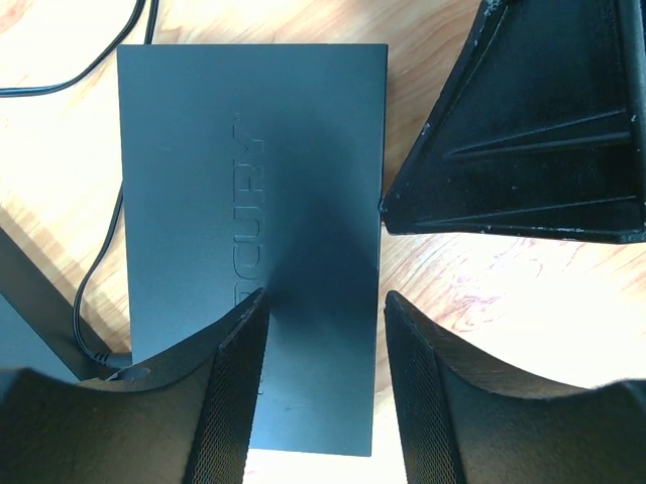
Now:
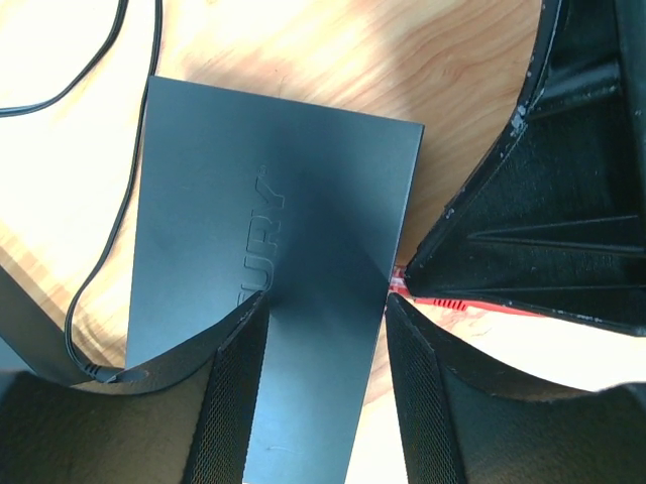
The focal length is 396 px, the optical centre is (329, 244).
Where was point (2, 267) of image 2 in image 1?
[16, 243]
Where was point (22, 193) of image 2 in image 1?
[41, 172]
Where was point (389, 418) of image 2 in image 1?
hidden
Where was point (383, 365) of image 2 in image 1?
hidden
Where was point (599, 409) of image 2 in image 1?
on the gripper
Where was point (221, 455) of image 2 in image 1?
on the gripper
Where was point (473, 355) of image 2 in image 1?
on the gripper
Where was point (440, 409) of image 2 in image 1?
on the gripper
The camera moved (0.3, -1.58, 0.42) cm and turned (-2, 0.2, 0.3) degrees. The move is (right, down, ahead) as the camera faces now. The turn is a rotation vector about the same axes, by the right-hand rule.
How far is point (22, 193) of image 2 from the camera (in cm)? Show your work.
Same point in image 1: (41, 172)
Lens distortion: small
Corrected for the turn = (41, 172) rotated by (2, -0.2, -0.3) degrees = (36, 159)
Disparity in y = 159 - 193 = -34 px
Pixels from centre = 159 - 244 = -85 px
Depth = (focal length * move down - pixels from centre * move ahead) / disparity = (396 * (-1.58) - (-85) * 0.42) / (-34) = (-625.68 - (-35.7)) / (-34) = -589.98 / (-34) = 17.4 cm
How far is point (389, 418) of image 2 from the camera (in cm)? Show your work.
Same point in image 1: hidden, so can't triangulate
Depth ≈ 18.4 cm
